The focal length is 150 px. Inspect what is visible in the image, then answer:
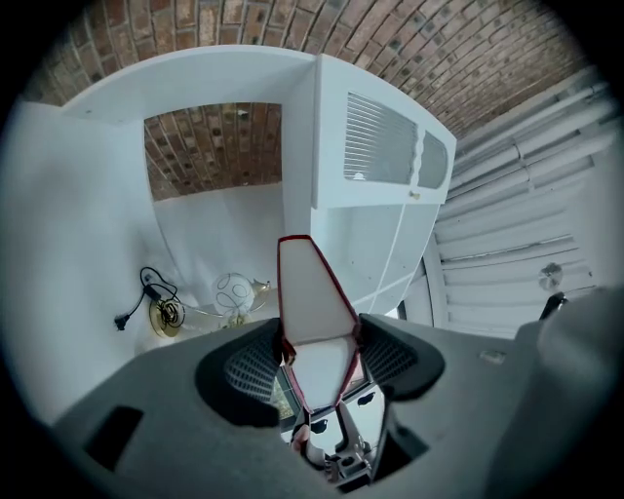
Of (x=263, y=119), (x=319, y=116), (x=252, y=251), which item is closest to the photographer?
(x=319, y=116)

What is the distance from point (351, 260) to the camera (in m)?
0.737

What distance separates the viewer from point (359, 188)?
0.302 meters

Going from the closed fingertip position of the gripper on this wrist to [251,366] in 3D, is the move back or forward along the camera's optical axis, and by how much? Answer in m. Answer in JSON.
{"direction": "back", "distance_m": 0.053}

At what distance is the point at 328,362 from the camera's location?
78mm

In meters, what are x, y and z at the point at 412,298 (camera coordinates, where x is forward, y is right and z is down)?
(1.527, 1.187, 0.630)

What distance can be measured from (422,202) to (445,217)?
1.385 metres

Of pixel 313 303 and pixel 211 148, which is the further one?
pixel 211 148

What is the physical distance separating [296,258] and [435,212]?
760mm

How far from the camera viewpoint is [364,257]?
0.647m

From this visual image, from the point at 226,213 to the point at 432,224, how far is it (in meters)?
1.157

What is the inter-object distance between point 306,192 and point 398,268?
0.710 meters

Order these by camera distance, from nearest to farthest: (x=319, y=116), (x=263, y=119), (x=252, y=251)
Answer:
1. (x=319, y=116)
2. (x=263, y=119)
3. (x=252, y=251)

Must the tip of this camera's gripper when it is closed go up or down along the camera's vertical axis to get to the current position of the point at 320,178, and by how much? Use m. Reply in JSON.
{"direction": "up", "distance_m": 0.178}

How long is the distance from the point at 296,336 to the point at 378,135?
1.277 feet

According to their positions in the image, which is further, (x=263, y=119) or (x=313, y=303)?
(x=263, y=119)

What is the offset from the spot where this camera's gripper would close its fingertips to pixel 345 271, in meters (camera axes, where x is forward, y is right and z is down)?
(0.618, 0.150, 0.072)

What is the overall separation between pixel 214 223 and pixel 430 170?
3.605ft

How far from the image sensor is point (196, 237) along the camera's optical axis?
29.42 inches

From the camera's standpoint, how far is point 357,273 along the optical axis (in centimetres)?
71.0

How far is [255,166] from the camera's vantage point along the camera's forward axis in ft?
2.457

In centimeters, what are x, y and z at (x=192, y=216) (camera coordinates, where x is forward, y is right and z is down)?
(75.4, -75.9, -18.6)

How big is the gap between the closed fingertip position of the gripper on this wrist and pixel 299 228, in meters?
0.297

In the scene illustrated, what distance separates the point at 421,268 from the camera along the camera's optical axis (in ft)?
4.837

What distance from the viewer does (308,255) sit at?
130 mm

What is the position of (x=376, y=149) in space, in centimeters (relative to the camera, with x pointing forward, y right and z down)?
(28.3, 14.1, -22.0)

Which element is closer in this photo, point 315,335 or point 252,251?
point 315,335
